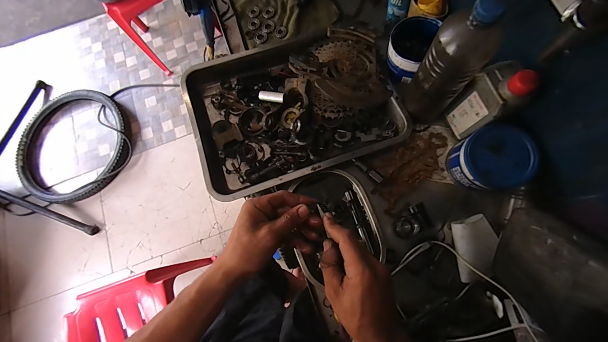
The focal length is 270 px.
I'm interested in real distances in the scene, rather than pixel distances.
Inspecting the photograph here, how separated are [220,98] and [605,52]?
56.9 centimetres

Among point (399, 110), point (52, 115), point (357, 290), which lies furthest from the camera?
point (52, 115)

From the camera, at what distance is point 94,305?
3.052 ft

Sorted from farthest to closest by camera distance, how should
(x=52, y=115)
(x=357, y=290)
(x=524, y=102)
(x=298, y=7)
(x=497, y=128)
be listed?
(x=52, y=115), (x=298, y=7), (x=497, y=128), (x=524, y=102), (x=357, y=290)

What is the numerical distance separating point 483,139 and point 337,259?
1.007ft

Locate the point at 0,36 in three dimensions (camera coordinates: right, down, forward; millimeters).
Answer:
(-2016, -892, 1766)

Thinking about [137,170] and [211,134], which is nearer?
[211,134]

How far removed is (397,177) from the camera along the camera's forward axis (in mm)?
517

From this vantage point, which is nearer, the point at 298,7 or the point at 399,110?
the point at 399,110

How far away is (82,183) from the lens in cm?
152.9

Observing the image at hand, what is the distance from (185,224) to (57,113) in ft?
3.642

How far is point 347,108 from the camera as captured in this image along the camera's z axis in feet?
1.709

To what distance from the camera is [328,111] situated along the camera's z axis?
0.529 metres

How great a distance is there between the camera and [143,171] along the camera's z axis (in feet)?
4.982

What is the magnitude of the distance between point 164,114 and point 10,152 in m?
0.897

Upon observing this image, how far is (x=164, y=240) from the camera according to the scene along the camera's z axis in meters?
1.427

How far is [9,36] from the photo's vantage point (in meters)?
1.736

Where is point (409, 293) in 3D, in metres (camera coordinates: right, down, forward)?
(0.183, 0.212, 0.461)

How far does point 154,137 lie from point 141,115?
0.168m

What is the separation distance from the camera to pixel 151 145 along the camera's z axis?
1.530 m

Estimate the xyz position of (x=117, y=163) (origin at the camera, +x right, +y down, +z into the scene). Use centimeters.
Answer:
(-103.8, -4.4, 147.9)

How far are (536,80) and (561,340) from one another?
327 millimetres

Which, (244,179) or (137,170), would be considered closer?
(244,179)
